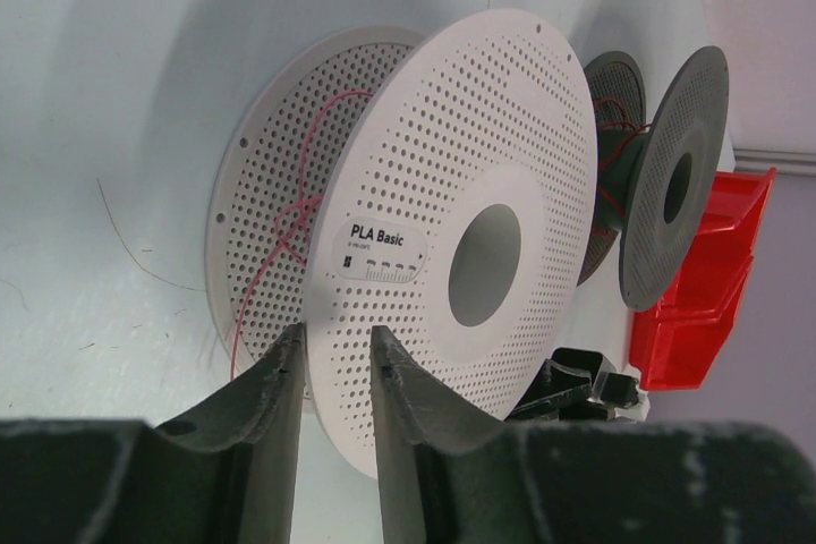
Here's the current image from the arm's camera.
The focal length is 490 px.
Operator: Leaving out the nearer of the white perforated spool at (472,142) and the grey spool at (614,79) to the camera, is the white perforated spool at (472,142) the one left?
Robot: No
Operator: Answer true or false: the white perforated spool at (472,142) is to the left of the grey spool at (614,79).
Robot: True
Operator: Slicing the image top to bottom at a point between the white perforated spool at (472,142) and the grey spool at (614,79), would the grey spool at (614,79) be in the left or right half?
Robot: Right
